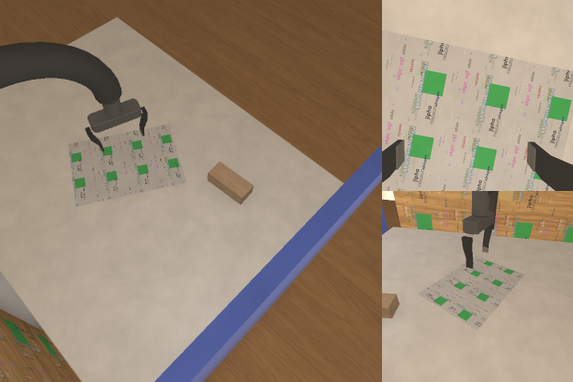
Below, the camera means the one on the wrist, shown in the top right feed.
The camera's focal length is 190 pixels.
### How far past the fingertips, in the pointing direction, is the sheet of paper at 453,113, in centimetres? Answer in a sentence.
The forward distance from the fingertips along the tool axis to the sheet of paper at 453,113 is 9.3 cm.

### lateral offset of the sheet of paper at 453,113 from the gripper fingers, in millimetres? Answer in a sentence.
The arm's lateral step to align the jaws with the sheet of paper at 453,113 is 17 mm left.

